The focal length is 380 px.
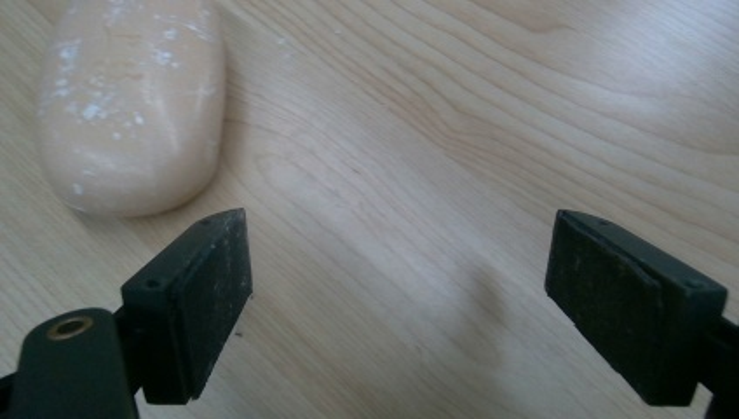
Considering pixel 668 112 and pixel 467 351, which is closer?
pixel 467 351

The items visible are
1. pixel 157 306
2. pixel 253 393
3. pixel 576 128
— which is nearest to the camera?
pixel 157 306

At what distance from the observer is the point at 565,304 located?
0.09m

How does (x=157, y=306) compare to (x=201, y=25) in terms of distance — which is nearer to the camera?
(x=157, y=306)

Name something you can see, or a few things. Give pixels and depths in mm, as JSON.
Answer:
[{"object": "roll", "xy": [131, 96], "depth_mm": 112}]

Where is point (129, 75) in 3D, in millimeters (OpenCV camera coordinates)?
(-73, -40, 114)

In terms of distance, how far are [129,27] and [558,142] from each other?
0.496 ft

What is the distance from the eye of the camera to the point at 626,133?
0.464ft

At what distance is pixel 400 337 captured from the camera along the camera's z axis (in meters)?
0.12

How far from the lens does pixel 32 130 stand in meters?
0.14

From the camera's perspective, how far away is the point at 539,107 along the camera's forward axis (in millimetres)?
145

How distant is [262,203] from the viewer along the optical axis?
129 millimetres

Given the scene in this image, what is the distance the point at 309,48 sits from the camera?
153 mm

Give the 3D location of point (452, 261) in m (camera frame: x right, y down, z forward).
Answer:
(0.027, 0.017, 0.123)

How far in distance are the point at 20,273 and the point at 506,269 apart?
156 millimetres

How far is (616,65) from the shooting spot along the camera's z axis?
152 mm

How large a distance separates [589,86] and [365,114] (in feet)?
0.29

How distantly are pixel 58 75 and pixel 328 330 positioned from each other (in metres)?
0.11
